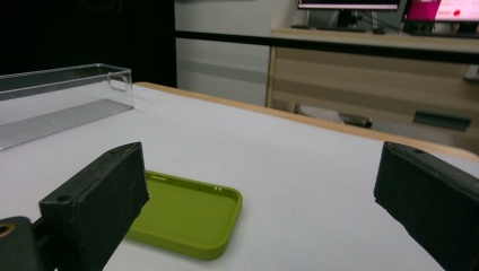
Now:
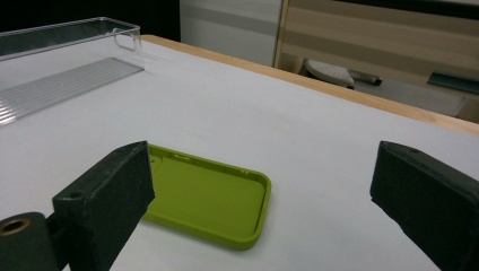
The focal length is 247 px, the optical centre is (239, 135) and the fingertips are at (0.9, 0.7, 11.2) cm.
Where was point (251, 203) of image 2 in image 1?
[221, 216]
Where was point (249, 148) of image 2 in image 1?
[225, 170]
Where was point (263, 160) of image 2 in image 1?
[238, 180]
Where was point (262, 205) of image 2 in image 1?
[232, 217]
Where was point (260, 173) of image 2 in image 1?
[232, 189]
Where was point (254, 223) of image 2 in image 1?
[222, 232]
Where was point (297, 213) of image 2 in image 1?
[268, 225]
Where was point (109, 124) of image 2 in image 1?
[92, 153]
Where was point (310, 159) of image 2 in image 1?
[285, 178]
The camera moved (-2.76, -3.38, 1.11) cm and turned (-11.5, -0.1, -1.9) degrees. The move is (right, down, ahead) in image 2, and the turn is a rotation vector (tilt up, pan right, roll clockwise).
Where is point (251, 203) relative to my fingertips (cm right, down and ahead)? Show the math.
Match in image 1: (221, 216)
Lens distortion: small
Corrected for the turn = (221, 216) rotated by (11.5, 0.1, 1.9) degrees = (220, 163)
Shift in y = 163 - 203 = -40 px
Pixels from centre = 163 - 135 = 28 px
Depth = (focal length * move down - pixels from centre * move ahead) / shift = (247 * (-3.38) - 28 * 1.11) / (-40) = (-834.86 - 31.08) / (-40) = -865.94 / (-40) = 21.6 cm
Right of the camera = (x - centre x) * depth / focal length = (251 - 239) * 21.6 / 247 = 1.0 cm
Down from the camera = (y - centre y) * depth / focal length = (203 - 135) * 21.6 / 247 = 5.9 cm
From the fingertips = (right, down, depth) - fingertips = (1.0, 5.9, 21.6) - (0.9, 0.7, 11.2) = (0.1, 5.2, 10.4) cm
Would closing now pinch that exact spot? no
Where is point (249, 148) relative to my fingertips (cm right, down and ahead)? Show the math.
Match in image 1: (225, 170)
Lens distortion: small
Corrected for the turn = (225, 170) rotated by (11.5, 0.1, 1.9) degrees = (225, 120)
Shift in y = 120 - 148 = -28 px
Pixels from centre = 120 - 135 = -15 px
Depth = (focal length * move down - pixels from centre * move ahead) / shift = (247 * (-3.38) - (-15) * 1.11) / (-28) = (-834.86 - (-16.65)) / (-28) = -818.21 / (-28) = 29.2 cm
Right of the camera = (x - centre x) * depth / focal length = (249 - 239) * 29.2 / 247 = 1.2 cm
Down from the camera = (y - centre y) * depth / focal length = (148 - 135) * 29.2 / 247 = 1.5 cm
From the fingertips = (right, down, depth) - fingertips = (1.2, 1.5, 29.2) - (0.9, 0.7, 11.2) = (0.3, 0.8, 18.0) cm
Would closing now pinch that exact spot? no
